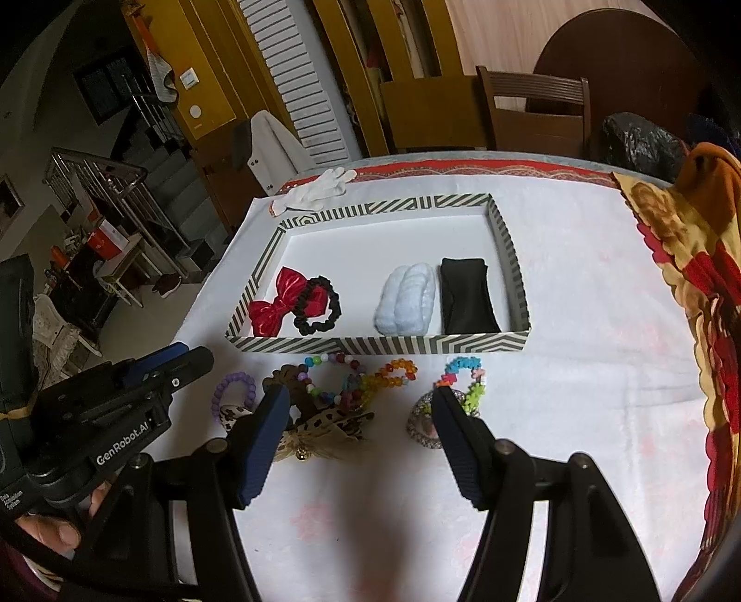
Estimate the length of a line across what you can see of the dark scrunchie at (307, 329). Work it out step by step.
Actual size ≈ 5.4 cm
Edge pixels: (293, 309), (339, 301)
Size in pixels = √((339 - 293)² + (309 - 301)²) = 47 px
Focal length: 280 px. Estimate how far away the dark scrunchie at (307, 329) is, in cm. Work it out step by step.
Depth = focal length × actual size / size in pixels = 280 × 5.4 / 47 = 32.2 cm
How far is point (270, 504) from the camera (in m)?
0.219
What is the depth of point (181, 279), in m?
2.084
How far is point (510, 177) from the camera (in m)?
0.412
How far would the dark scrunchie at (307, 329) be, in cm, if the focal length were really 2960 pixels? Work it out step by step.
Depth = focal length × actual size / size in pixels = 2960 × 5.4 / 47 = 340.1 cm
